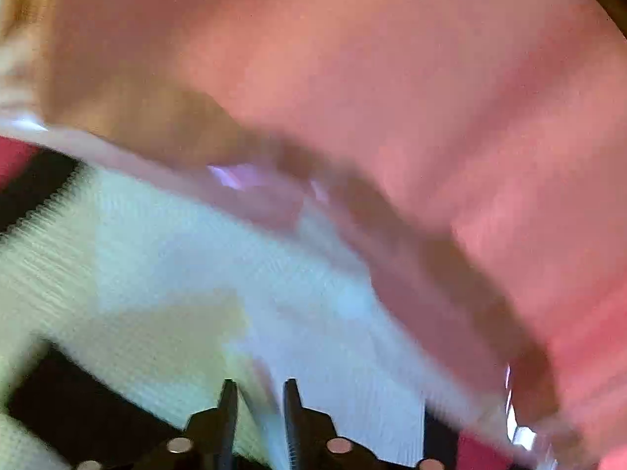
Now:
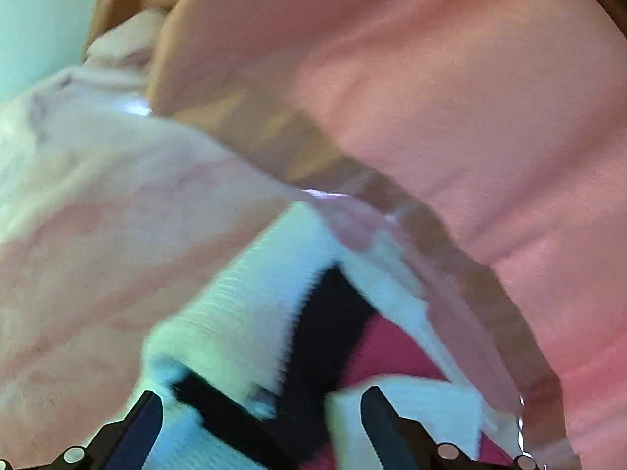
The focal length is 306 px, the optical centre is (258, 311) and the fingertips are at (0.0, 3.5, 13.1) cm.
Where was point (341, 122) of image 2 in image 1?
[240, 94]
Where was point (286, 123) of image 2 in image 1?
[178, 106]
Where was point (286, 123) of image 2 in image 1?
[178, 105]
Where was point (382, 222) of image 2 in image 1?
[308, 199]
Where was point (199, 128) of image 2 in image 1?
[87, 128]
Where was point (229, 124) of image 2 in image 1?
[118, 117]
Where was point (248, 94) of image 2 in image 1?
[133, 79]
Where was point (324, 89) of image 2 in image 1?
[210, 61]
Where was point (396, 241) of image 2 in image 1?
[327, 217]
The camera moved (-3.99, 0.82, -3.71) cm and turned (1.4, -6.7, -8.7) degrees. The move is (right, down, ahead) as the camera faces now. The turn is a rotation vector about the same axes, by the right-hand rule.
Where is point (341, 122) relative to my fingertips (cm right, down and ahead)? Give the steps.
In image 1: (240, 94)
Lens distortion: too large to triangulate
Estimated depth ~ 21.9 cm
Right of the camera ~ 7.2 cm
Down from the camera ~ -16.3 cm
From the fingertips = (right, down, depth) - fingertips = (7.2, -16.3, 21.9) - (0.0, 3.5, 13.1) = (7.2, -19.8, 8.8) cm
Between the fingers? no
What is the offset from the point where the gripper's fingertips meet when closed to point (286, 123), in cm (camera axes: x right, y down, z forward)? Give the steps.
In image 1: (178, 106)
Lens distortion: too large to triangulate
Estimated depth ~ 24.1 cm
Right of the camera ~ 2.6 cm
Down from the camera ~ -17.2 cm
From the fingertips = (right, down, depth) - fingertips = (2.6, -17.2, 24.1) - (0.0, 3.5, 13.1) = (2.6, -20.7, 11.0) cm
Between the fingers? no
